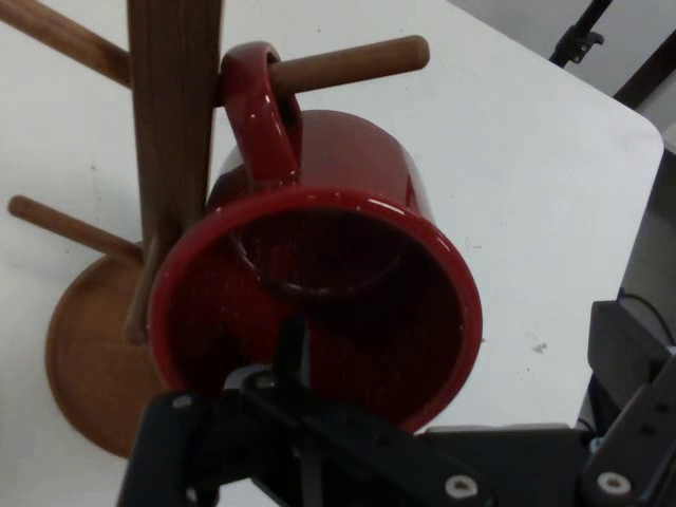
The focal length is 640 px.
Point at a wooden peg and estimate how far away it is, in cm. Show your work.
Position in the image: (359, 60)
Edges: (274, 81), (429, 50)
Apparent span = sqrt((429 - 274)^2 + (81 - 50)^2) = 158 px
Physical span: about 4.3 cm
Distance from the camera = focal length * physical span / apparent span = 640 * 4.3 / 158 = 17.4 cm
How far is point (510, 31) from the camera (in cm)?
109.3
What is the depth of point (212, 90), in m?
0.178
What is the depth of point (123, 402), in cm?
38.8
